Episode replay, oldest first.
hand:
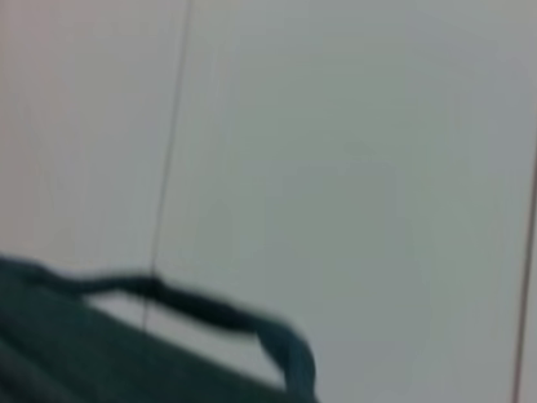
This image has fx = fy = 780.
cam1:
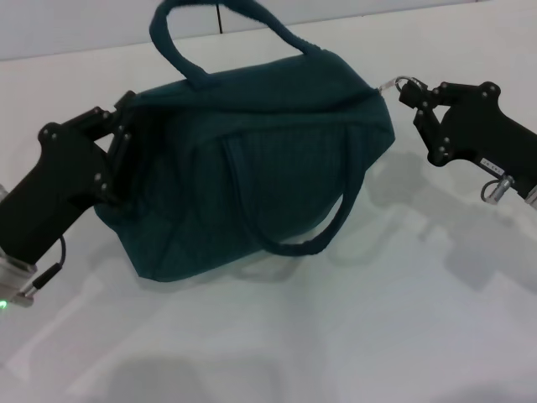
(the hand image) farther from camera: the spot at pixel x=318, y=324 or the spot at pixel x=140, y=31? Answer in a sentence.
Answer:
That would be the spot at pixel x=140, y=31.
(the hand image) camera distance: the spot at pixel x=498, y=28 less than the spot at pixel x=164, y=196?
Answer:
Yep.
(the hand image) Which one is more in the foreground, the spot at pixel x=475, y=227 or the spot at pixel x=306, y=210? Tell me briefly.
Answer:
The spot at pixel x=475, y=227, it seems.
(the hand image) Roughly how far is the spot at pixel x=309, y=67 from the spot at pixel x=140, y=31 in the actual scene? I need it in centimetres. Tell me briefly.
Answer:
Just about 21.5 cm.
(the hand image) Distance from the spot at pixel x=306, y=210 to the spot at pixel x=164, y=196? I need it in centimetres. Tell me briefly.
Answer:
16.6 cm or so.
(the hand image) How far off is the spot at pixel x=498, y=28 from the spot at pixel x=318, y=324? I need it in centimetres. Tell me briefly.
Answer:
24.7 cm
